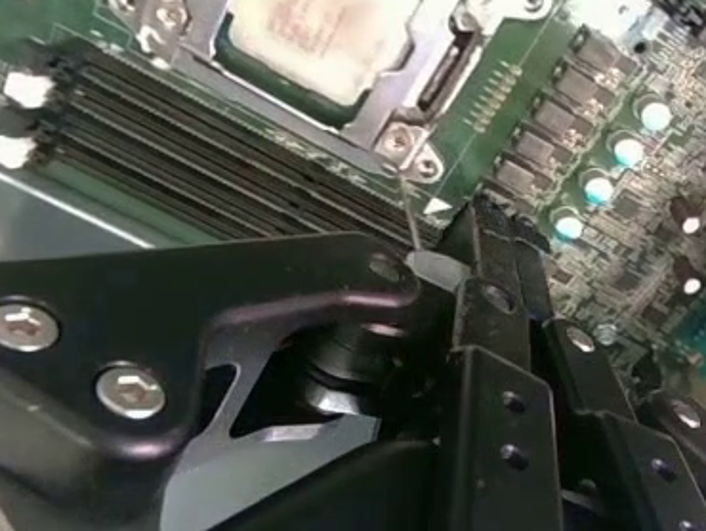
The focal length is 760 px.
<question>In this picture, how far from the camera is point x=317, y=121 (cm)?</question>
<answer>21.9 cm</answer>
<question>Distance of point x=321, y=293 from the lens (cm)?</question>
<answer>9.9 cm</answer>
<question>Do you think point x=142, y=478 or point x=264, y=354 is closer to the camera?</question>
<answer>point x=142, y=478</answer>
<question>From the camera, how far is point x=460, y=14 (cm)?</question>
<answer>19.8 cm</answer>
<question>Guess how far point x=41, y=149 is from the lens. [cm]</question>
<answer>22.7 cm</answer>
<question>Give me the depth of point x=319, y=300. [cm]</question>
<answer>9.8 cm</answer>
